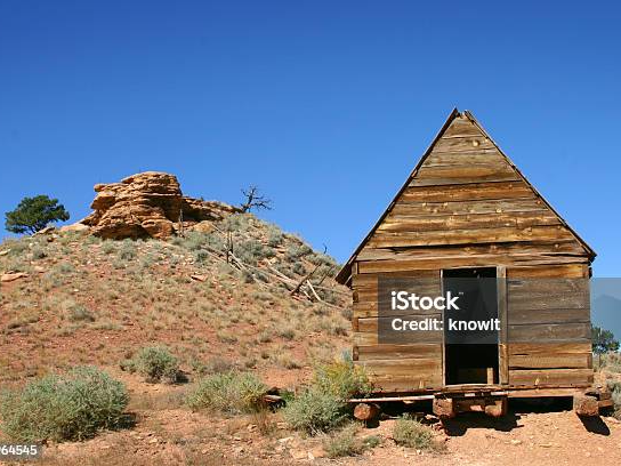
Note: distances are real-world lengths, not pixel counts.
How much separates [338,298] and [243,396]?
63.5ft

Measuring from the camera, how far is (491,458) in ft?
31.7

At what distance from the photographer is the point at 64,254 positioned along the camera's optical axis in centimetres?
3214

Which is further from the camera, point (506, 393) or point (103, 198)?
point (103, 198)

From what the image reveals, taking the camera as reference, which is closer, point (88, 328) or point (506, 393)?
point (506, 393)

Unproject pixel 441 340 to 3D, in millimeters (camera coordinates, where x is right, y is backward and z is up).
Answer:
(2048, -11018, -1691)

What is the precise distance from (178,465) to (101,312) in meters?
16.4

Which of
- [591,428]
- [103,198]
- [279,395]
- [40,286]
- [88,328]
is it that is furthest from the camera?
[103,198]

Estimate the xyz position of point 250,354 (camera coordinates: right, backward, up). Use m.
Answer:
(-1.84, -21.68, -3.74)

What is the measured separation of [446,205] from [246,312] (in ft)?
53.6

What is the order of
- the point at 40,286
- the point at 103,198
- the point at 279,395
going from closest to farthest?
the point at 279,395 < the point at 40,286 < the point at 103,198

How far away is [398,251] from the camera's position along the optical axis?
11.4 metres

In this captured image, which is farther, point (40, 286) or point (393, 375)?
point (40, 286)

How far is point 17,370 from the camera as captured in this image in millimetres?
18362

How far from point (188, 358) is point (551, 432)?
12.4m

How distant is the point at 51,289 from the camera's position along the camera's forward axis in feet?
88.0

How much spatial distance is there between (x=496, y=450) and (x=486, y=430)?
70cm

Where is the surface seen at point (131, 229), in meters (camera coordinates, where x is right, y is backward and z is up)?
(-9.13, -36.03, 0.20)

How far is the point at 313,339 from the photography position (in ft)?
79.1

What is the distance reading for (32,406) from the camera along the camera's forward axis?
11.1 metres

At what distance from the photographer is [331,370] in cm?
1135

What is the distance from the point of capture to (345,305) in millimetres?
30600

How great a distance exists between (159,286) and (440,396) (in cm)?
1941
